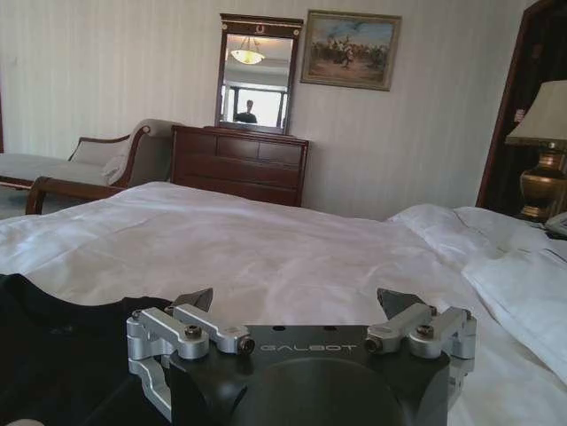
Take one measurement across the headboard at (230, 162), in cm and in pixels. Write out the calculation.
Actual size: about 112.4 cm
Edges: (173, 155), (304, 172)
Apparent size = sqrt((304 - 173)^2 + (172 - 155)^2) = 132 px
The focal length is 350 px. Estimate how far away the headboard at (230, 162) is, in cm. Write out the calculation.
Distance from the camera = focal length * actual size / apparent size = 350 * 112.4 / 132 = 298.0 cm
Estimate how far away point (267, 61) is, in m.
3.107
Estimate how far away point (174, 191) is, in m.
1.305
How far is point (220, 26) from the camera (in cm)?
314.5
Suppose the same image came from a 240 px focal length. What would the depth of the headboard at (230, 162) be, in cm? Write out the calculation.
Distance from the camera = focal length * actual size / apparent size = 240 * 112.4 / 132 = 204.4 cm
